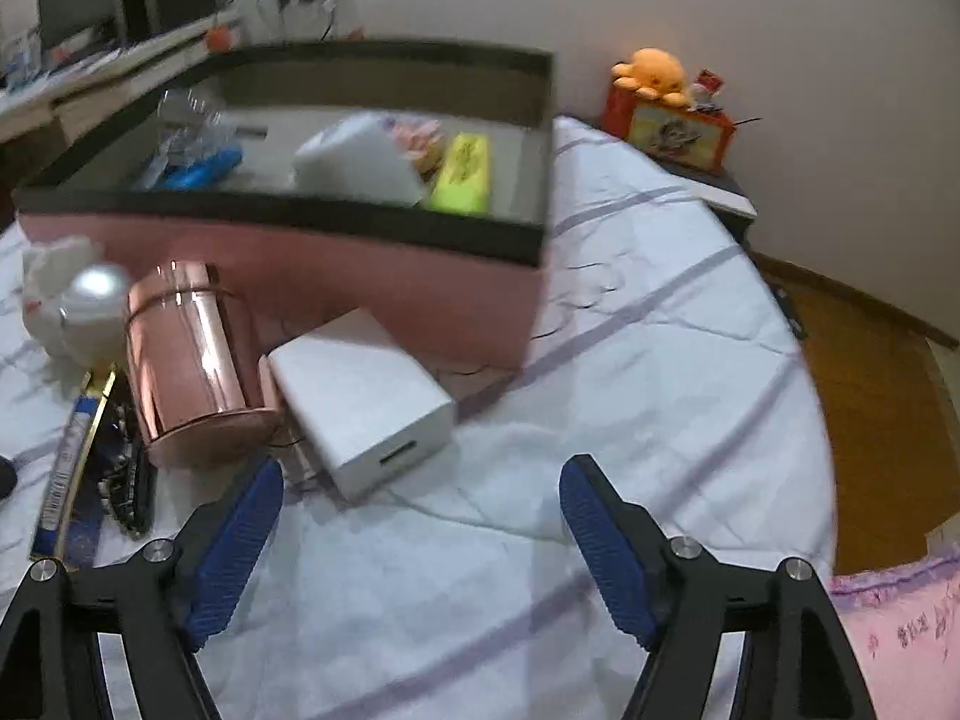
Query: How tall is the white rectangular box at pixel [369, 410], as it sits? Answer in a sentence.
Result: It stands 1.9 centimeters high.
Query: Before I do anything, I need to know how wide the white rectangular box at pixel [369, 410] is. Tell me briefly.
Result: Probably around 3.7 centimeters.
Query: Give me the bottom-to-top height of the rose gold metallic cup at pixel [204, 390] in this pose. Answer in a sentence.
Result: I'd say 4.3 centimeters.
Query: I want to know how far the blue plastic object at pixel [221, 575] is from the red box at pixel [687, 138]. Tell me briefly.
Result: 118.6 centimeters
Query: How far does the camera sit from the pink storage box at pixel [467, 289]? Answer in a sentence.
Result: I'd estimate 12.8 centimeters.
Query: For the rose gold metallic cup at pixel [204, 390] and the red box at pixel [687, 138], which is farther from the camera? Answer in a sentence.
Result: My answer is the red box.
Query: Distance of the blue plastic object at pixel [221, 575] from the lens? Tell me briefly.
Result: 7.2 centimeters.
